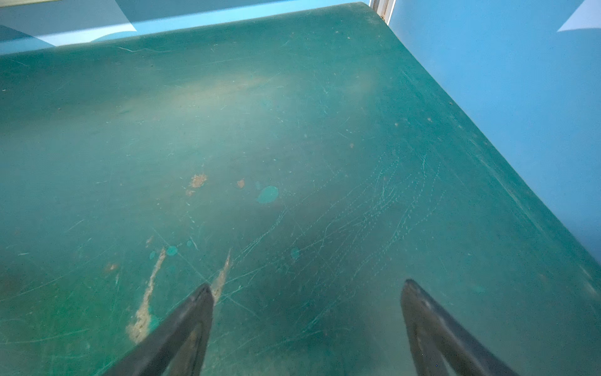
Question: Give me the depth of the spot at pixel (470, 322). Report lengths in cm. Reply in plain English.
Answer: The distance between the lens and the spot at pixel (470, 322) is 14.3 cm.

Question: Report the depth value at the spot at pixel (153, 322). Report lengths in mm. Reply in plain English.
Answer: The range from the camera to the spot at pixel (153, 322) is 145 mm.

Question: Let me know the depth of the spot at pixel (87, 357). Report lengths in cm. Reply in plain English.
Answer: Seen from the camera, the spot at pixel (87, 357) lies at a depth of 13.6 cm.

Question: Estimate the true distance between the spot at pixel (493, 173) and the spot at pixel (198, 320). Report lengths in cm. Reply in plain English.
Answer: The distance from the spot at pixel (493, 173) to the spot at pixel (198, 320) is 25.7 cm.

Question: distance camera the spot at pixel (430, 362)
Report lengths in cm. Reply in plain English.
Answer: From the lens, the spot at pixel (430, 362) is about 7.7 cm away.

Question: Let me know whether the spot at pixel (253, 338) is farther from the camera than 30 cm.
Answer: no

